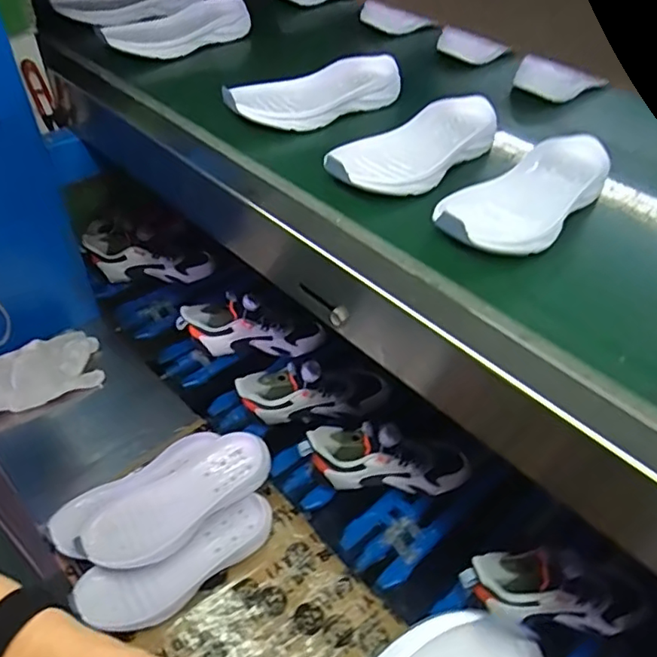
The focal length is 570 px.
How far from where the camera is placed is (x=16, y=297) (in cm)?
87.9

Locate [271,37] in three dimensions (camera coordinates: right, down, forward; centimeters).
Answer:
(-8.6, -44.2, 86.7)

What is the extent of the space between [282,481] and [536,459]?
0.339m

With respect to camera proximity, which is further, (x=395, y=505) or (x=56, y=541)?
(x=395, y=505)

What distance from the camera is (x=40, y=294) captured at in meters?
0.897

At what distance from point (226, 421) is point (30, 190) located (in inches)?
16.46

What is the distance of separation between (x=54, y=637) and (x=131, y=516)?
0.366 meters

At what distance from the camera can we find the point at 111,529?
2.149 feet

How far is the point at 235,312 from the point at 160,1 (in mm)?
463

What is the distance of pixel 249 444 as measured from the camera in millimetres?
702

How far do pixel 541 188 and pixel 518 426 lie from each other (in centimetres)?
36.6

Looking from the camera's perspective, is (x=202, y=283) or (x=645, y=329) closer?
(x=645, y=329)

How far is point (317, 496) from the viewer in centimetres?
77.0

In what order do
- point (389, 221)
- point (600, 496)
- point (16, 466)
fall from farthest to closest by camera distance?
point (16, 466)
point (600, 496)
point (389, 221)

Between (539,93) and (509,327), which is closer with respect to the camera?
(509,327)

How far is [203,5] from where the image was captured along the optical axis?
0.816 meters

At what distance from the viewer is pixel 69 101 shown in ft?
2.462

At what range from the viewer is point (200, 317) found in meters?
0.879

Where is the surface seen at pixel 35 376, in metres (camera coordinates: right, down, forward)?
(-0.416, 0.068, 0.812)

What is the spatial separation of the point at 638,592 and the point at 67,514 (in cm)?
67.4

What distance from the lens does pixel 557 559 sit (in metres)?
0.629

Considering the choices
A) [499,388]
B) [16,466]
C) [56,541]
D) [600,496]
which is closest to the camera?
[56,541]

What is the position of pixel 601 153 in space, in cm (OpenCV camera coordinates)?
(26.6, -17.1, 55.7)
